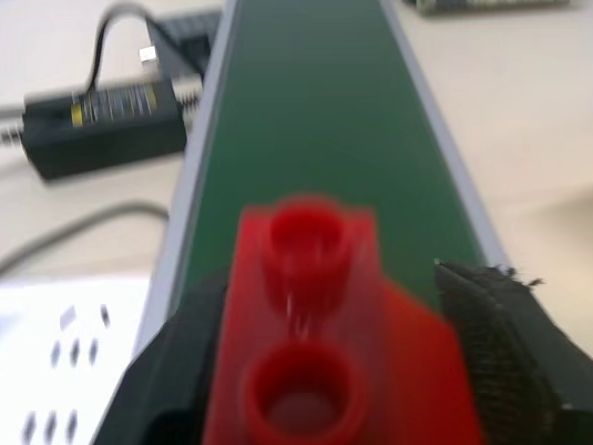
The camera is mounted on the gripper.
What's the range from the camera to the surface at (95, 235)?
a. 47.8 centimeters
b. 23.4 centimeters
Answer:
b. 23.4 centimeters
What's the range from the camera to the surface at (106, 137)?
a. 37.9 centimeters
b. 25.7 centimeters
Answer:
b. 25.7 centimeters
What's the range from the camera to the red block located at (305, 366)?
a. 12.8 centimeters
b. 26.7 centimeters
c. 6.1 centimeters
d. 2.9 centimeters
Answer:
c. 6.1 centimeters
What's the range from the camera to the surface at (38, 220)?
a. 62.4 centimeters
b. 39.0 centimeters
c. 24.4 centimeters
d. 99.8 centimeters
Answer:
c. 24.4 centimeters
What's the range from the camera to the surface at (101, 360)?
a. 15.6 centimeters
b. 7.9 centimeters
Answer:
a. 15.6 centimeters
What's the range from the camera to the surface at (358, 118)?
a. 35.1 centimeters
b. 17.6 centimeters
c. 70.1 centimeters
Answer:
b. 17.6 centimeters
